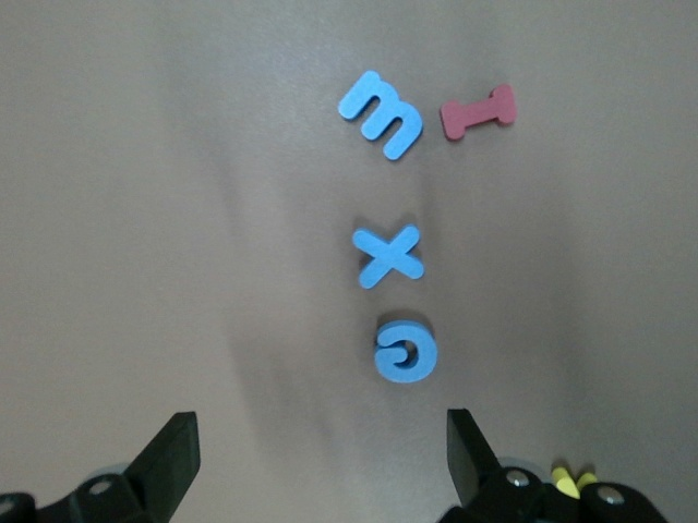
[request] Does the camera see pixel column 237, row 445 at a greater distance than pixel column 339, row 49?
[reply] Yep
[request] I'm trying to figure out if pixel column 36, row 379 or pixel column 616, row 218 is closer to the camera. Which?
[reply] Pixel column 616, row 218
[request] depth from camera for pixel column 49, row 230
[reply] 215 millimetres
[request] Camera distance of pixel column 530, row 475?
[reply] 103 millimetres
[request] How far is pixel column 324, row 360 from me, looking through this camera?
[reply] 223 millimetres
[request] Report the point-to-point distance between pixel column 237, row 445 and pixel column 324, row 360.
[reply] 73 millimetres
